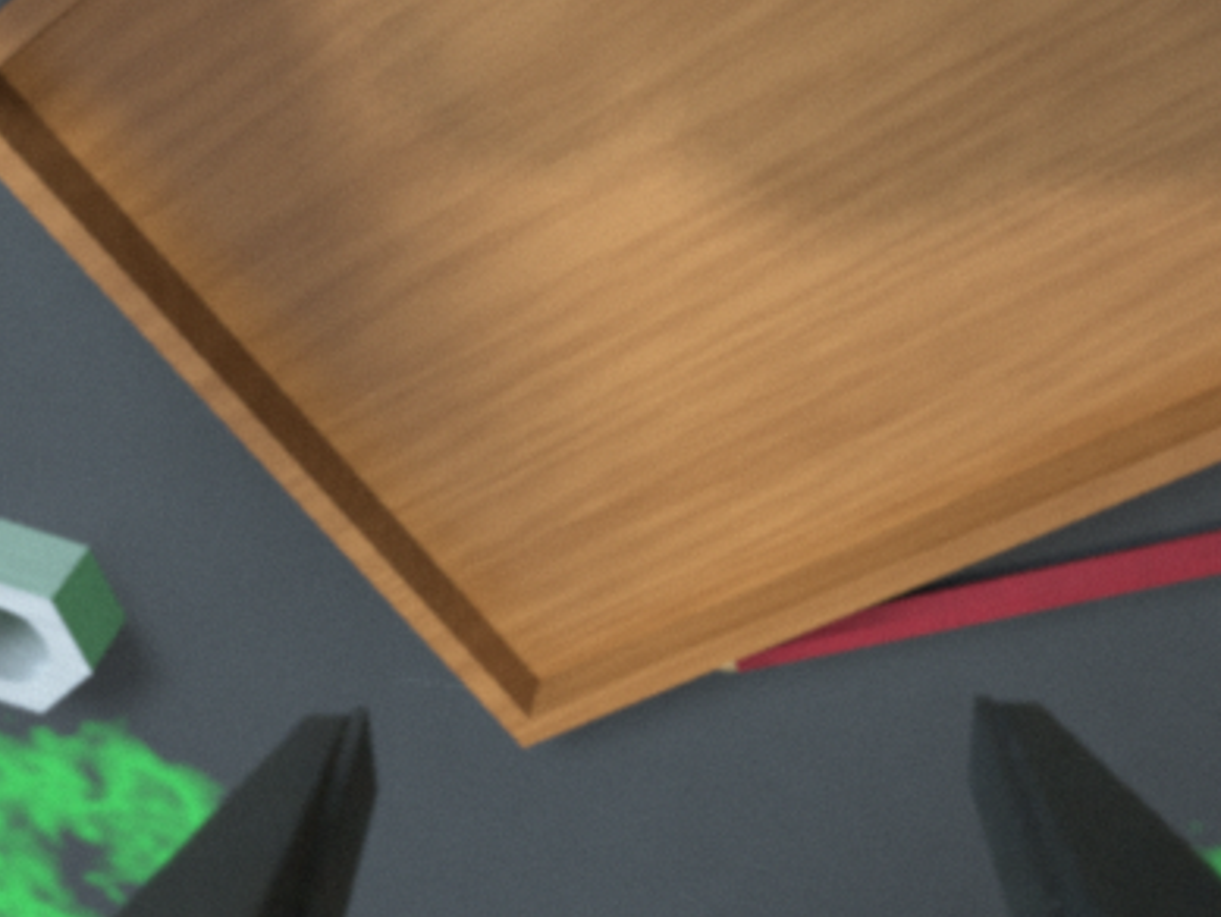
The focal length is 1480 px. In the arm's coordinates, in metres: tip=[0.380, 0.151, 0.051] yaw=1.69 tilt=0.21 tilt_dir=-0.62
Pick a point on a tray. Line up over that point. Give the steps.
Tray: pixel (717, 161)
Where the gripper would land: (769, 169)
Error right in the image ≈ -0.009 m
Error up in the image ≈ 0.001 m
Image right, in the arm's axes = (cos(yaw), sin(yaw)) = (cos(1.69), sin(1.69)) = (-0.119, 0.993)
Image up, in the arm's axes = (-sin(yaw), cos(yaw)) = (-0.993, -0.119)
Move = error right × image right + error up × image up = -0.009 × (-0.119, 0.993) + 0.001 × (-0.993, -0.119) = (0.000, -0.009) m
Target = tip + move = (0.380, 0.151) + (0.000, -0.009) = (0.380, 0.142) m
Length of the move = √(0.000² + (-0.009)²) = 0.009 m
Already lined up (within 0.02 m)? 0.009 < 0.02, so yes
